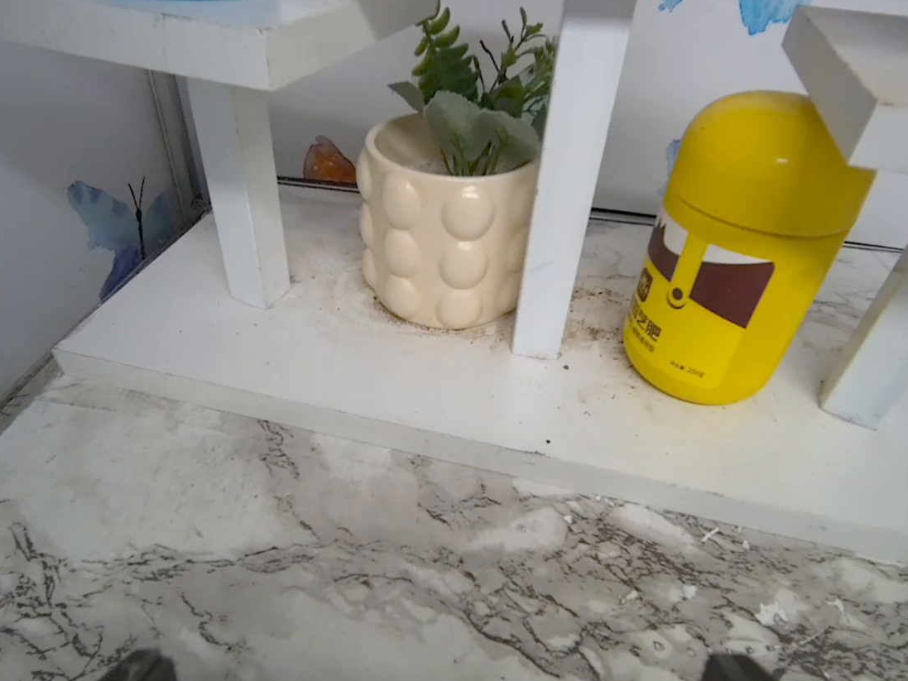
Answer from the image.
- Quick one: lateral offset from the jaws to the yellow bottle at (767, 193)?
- 124 mm to the right
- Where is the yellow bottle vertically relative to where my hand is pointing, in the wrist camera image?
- 48 mm up
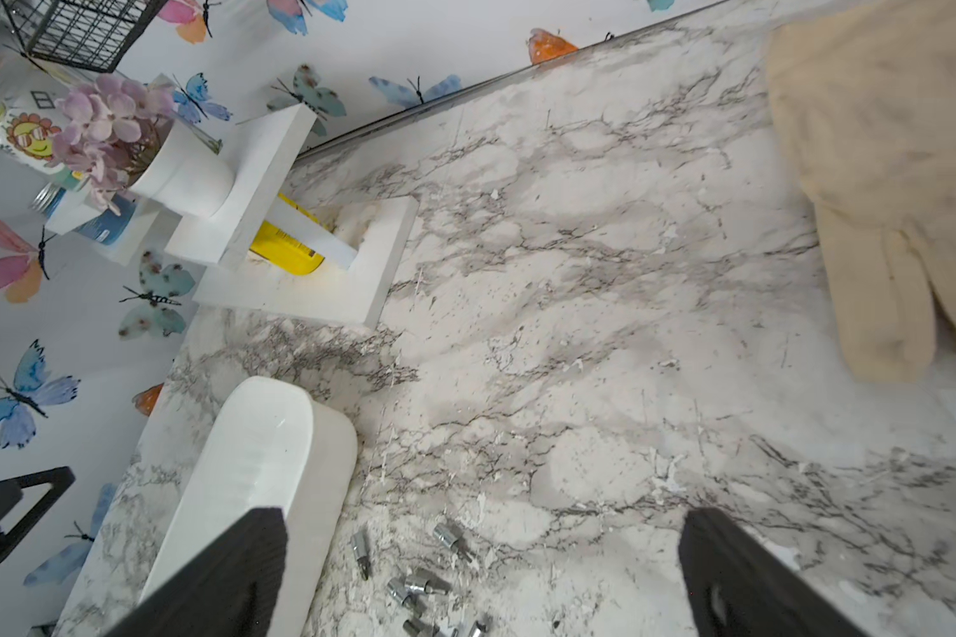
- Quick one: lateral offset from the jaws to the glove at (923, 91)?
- 259 mm to the right
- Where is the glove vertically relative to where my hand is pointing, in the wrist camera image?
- 75 mm up
